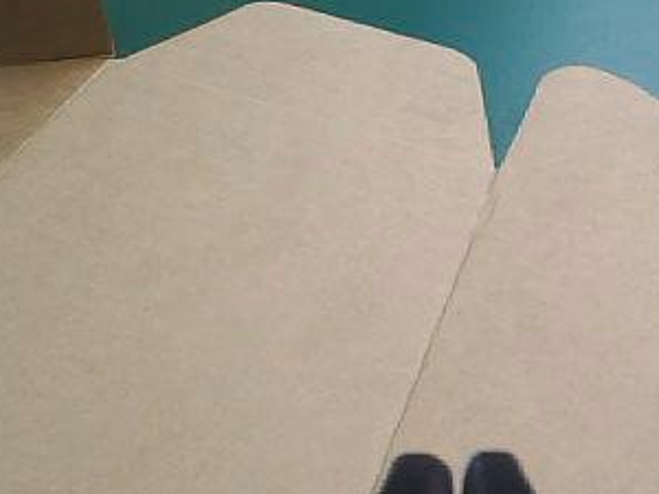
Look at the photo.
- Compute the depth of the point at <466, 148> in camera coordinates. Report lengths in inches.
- 18.6 inches.
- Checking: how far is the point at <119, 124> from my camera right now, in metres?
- 0.487 metres.
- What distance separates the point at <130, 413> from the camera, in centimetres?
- 35.6 centimetres.
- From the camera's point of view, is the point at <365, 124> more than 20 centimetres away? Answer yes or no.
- Yes.
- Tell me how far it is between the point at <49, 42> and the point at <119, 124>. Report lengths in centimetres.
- 6.5 centimetres.
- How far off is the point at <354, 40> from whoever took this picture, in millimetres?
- 550 millimetres.
